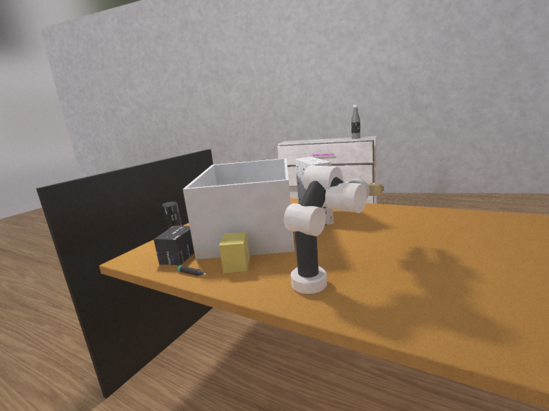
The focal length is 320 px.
camera range to the marker seen at [190, 270] = 86 cm.
pixel [344, 176]/the box seen at [174, 245] closer to camera = The box seen at [174, 245].
pixel [414, 246] distance from viewpoint = 90 cm.
pixel [324, 181] range from camera = 71 cm.
estimated depth of pixel [353, 344] = 58 cm.
pixel [361, 201] range from camera = 69 cm.
measured depth of pixel [491, 222] = 102 cm.
distance from camera to pixel [162, 246] = 92 cm.
